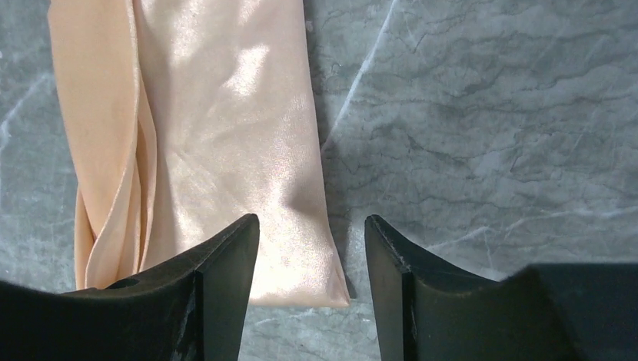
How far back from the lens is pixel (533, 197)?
I'd estimate 137mm.

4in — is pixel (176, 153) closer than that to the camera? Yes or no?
no

